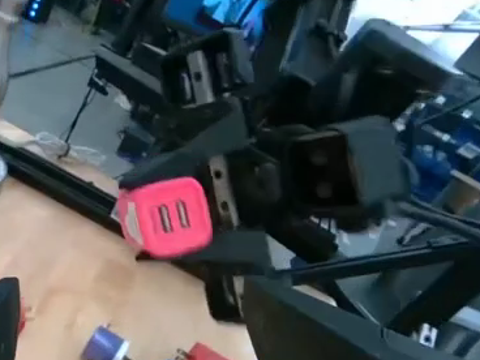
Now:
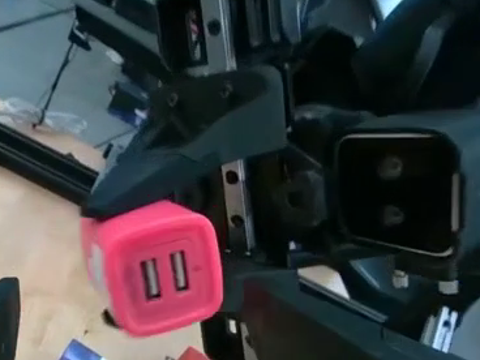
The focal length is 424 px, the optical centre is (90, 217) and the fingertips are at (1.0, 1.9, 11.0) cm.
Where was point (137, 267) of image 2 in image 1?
[156, 210]
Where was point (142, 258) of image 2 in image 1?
[159, 205]
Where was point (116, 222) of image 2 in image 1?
[141, 188]
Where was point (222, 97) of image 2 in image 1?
[205, 118]
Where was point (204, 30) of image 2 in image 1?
[191, 79]
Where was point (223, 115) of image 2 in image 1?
[206, 128]
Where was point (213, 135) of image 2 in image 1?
[199, 139]
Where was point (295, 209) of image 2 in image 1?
[261, 190]
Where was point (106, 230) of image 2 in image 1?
[135, 192]
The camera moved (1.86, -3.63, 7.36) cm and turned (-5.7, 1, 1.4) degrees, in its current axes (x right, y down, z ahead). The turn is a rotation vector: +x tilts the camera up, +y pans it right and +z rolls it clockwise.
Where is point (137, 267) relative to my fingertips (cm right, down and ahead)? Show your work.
Same point in image 1: (156, 210)
Lens distortion: small
With the camera's turn undone = (156, 210) rotated by (5.7, -1, -1.4) degrees = (148, 166)
Disparity in y = 166 - 267 = -101 px
Pixels from centre = 166 - 217 = -51 px
Depth = (focal length * move down - pixels from centre * move ahead) / disparity = (424 * (-3.63) - (-51) * 7.36) / (-101) = (-1539.12 - (-375.36)) / (-101) = -1163.76 / (-101) = 11.5 cm
Right of the camera = (x - centre x) * depth / focal length = (137 - 90) * 11.5 / 424 = 1.3 cm
Down from the camera = (y - centre y) * depth / focal length = (267 - 217) * 11.5 / 424 = 1.4 cm
Offset = (right, down, depth) - fingertips = (1.3, 1.4, 11.5) - (1.0, 1.9, 11.0) = (0.3, -0.5, 0.5) cm
Would the fingertips close on that exact spot? maybe
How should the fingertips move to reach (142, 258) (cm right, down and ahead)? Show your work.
Same point in image 1: (159, 205)
Lens distortion: small
With the camera's turn undone = (159, 205) rotated by (5.7, -1, -1.4) degrees = (151, 161)
Disparity in y = 161 - 258 = -97 px
Pixels from centre = 161 - 217 = -56 px
Depth = (focal length * move down - pixels from centre * move ahead) / disparity = (424 * (-3.63) - (-56) * 7.36) / (-97) = (-1539.12 - (-412.16)) / (-97) = -1126.96 / (-97) = 11.6 cm
Right of the camera = (x - centre x) * depth / focal length = (142 - 90) * 11.6 / 424 = 1.4 cm
Down from the camera = (y - centre y) * depth / focal length = (258 - 217) * 11.6 / 424 = 1.1 cm
Offset = (right, down, depth) - fingertips = (1.4, 1.1, 11.6) - (1.0, 1.9, 11.0) = (0.4, -0.8, 0.6) cm
Would the fingertips close on that exact spot? maybe
